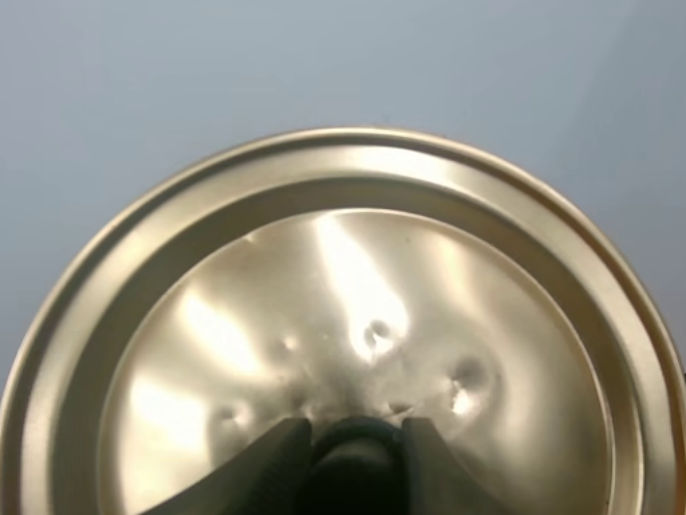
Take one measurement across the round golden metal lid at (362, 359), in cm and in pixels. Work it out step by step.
Physical size ≈ 16.6 cm
Edge pixels: (29, 331), (682, 386)
Size in the image = √((682 − 29)² + (386 − 331)²) = 655 px
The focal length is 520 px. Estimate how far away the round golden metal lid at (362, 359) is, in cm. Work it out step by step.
Distance from the camera = focal length × physical size / size in the image = 520 × 16.6 / 655 = 13.2 cm
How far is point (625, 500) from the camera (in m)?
0.14
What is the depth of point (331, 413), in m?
0.14
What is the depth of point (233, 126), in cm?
33.3
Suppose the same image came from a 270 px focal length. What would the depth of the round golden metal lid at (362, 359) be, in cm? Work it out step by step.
Distance from the camera = focal length × physical size / size in the image = 270 × 16.6 / 655 = 6.8 cm
